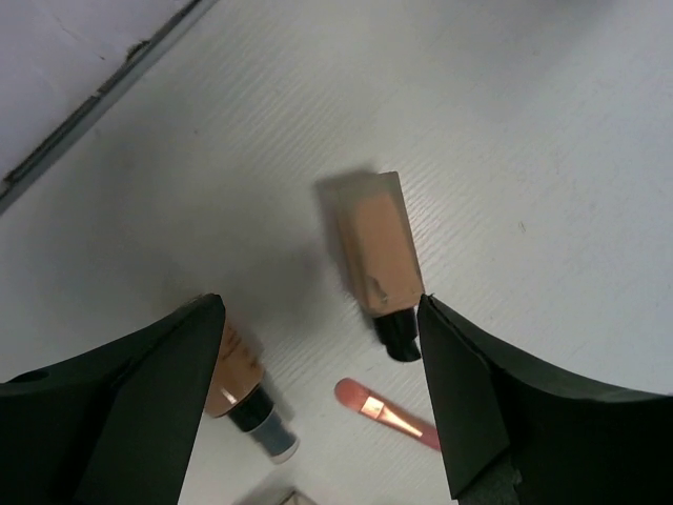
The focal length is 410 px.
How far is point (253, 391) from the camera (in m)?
0.207
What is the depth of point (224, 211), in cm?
21.8
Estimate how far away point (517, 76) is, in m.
0.232
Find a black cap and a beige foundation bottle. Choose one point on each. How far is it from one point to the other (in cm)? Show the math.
Black cap: at (395, 328), depth: about 21.7 cm
Beige foundation bottle: at (374, 230), depth: about 20.1 cm
Gap in the image plane: about 5.2 cm
Depth gap = 21.7 - 20.1 = 1.6 cm
Straight-line distance = sqrt(gap in the image plane^2 + depth gap^2) = sqrt(5.2^2 + 1.6^2) = 5.4 cm
